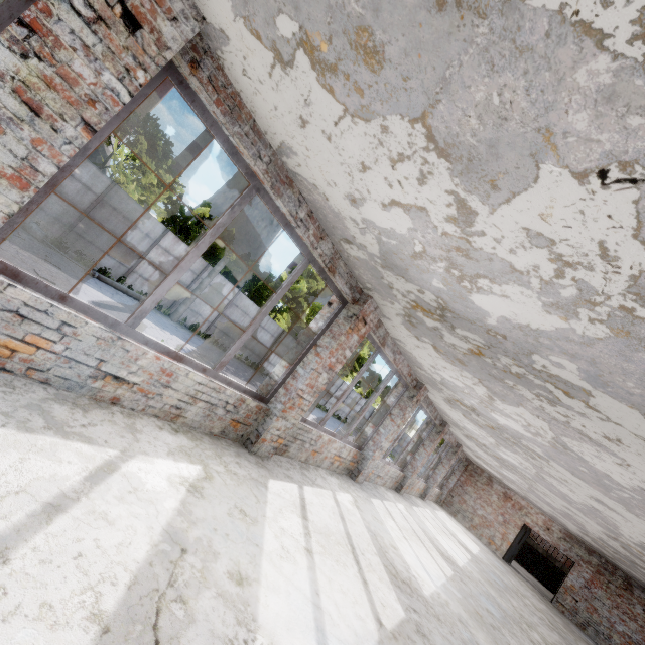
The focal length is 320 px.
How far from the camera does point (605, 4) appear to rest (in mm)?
1076

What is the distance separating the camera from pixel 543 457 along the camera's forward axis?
677cm

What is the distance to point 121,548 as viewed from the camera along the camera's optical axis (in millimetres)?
2064

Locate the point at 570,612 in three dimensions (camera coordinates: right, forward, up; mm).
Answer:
(11555, 15000, -13477)

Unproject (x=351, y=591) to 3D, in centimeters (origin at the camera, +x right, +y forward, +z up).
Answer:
(32, 358, -298)

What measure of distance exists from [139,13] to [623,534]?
12.7 meters

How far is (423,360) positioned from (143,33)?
626 centimetres

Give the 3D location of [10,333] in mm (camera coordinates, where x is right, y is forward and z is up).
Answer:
(-2558, 2645, -87)

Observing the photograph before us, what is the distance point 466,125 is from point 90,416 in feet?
12.4

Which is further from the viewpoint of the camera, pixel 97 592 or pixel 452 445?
pixel 452 445

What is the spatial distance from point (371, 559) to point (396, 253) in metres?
4.41

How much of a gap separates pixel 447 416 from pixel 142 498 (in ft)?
33.9

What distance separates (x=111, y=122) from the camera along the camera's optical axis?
102 inches

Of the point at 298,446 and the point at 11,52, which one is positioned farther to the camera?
the point at 298,446

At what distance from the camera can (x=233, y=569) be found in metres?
2.60

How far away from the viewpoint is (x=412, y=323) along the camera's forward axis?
204 inches

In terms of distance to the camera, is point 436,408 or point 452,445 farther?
point 452,445

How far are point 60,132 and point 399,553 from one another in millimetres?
7378

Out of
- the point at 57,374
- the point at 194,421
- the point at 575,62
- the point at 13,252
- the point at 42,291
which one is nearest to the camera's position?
the point at 575,62

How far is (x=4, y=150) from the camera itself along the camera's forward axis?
2.07 meters

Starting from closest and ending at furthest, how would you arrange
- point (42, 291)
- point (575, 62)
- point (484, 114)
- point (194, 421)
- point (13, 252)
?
point (575, 62) → point (484, 114) → point (42, 291) → point (194, 421) → point (13, 252)

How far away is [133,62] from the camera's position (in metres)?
2.29

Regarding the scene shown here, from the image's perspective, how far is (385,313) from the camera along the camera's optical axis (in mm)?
5781
